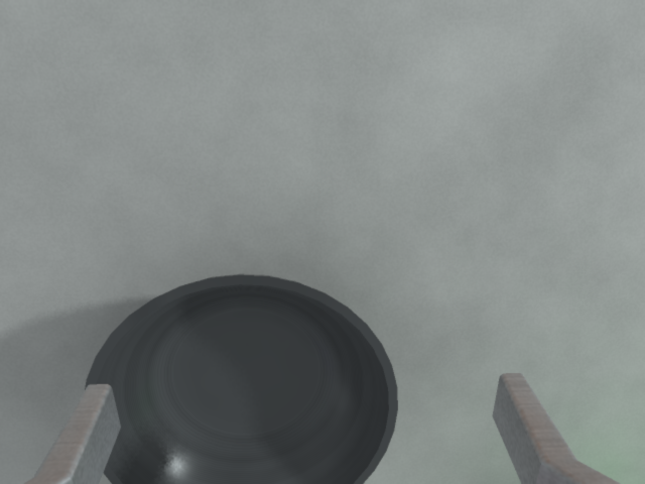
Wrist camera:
Please say distance from gripper finger tip until the bowl at (x=247, y=387). Use centimetres. Use a full sentence.
Measured from the fingertips, the bowl at (x=247, y=387) is 6.5 centimetres away.
How far ahead of your fingertips is the surface at (x=481, y=94), counting only the way the gripper faces? Use centimetres. Use a full sentence.
The forward offset of the surface at (x=481, y=94) from the gripper's fingertips along the gripper's axis is 6.9 centimetres.
Up or down, in the image from the gripper's camera, to point the fingers at the surface at (x=481, y=94)? Use a full sentence.
To point right at the surface at (x=481, y=94), the image-frame shift for the gripper is up.
For the fingers to point straight at the surface at (x=412, y=119), how much horizontal and vertical travel is needed? Use centimetres. Use a full sentence.
Pointing the fingers straight at the surface at (x=412, y=119) calls for a shift of 3.4 centimetres to the right and 5.3 centimetres up.
What left-right shift would put the TCP in line with the surface at (x=481, y=94)? Use centimetres. Use a full sentence.
The side offset from the fingertips to the surface at (x=481, y=94) works out to 5.6 centimetres to the right.
